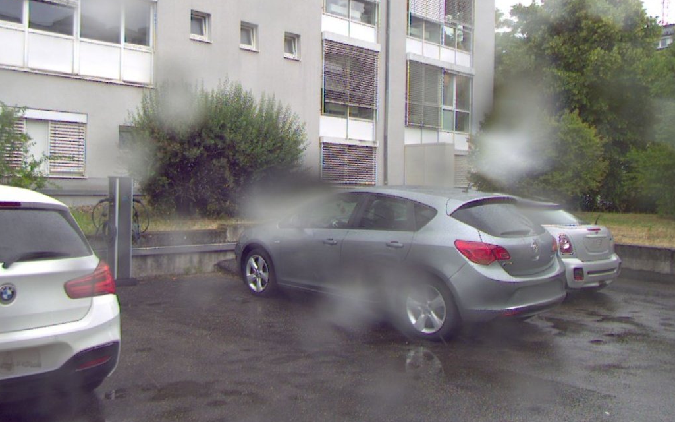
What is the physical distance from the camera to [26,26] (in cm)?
1332

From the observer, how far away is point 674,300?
32.6 feet

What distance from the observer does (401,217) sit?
278 inches

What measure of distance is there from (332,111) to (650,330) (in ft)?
40.1

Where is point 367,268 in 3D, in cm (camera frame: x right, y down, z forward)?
(31, 58, 713)

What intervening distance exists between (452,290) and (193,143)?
641cm

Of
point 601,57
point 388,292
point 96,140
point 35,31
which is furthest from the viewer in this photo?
point 601,57

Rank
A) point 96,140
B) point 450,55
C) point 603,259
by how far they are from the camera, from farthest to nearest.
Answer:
point 450,55, point 96,140, point 603,259

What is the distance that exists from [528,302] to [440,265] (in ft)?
3.09

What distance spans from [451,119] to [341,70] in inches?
352

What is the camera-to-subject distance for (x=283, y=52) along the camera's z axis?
1907 centimetres

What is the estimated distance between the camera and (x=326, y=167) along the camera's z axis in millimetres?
20539

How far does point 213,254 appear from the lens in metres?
10.5

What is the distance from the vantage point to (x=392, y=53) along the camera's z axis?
22944 millimetres

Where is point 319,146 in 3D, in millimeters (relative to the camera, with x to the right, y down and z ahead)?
(-619, -1951, 20277)

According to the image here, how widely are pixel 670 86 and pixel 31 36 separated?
17.0 metres

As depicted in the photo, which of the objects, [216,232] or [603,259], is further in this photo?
[216,232]

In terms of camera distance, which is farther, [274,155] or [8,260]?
[274,155]

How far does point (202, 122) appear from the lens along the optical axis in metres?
11.3

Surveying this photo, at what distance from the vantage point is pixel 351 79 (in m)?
22.9

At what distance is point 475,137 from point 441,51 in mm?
4323

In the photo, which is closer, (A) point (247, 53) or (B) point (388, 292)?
(B) point (388, 292)

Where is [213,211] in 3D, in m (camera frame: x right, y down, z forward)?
(-2.32, 0.03, 11.95)
